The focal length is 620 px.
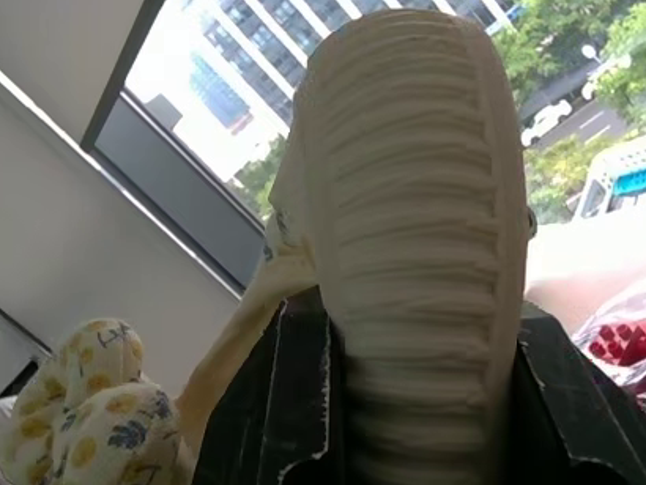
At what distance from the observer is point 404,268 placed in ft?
0.222

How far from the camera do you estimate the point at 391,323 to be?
68 millimetres

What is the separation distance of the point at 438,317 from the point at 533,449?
17mm

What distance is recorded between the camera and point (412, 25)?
7.6cm

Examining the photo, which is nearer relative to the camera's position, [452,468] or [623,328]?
[452,468]

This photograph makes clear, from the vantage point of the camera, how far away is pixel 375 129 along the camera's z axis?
0.072 m

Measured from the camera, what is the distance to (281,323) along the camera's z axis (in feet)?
0.247

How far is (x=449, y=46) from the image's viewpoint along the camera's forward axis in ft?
0.241

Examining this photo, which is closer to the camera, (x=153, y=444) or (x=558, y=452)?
(x=558, y=452)

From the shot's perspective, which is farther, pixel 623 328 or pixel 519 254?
pixel 623 328

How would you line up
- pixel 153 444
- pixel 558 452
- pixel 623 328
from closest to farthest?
pixel 558 452 < pixel 153 444 < pixel 623 328

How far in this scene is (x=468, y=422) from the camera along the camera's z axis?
65 mm

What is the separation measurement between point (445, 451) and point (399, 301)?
0.056 ft

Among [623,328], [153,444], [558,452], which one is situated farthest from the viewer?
[623,328]

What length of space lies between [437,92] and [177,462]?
0.086 m

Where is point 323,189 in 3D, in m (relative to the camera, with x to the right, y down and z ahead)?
(0.000, -0.006, 0.077)

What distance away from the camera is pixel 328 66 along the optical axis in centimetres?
8.0

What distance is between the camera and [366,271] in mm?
70

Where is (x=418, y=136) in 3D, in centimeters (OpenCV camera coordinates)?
(1.1, -1.2, 6.9)

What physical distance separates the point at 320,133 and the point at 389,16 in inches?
0.65

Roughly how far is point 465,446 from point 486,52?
46 millimetres

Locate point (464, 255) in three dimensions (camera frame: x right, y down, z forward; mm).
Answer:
(15, 1, 66)
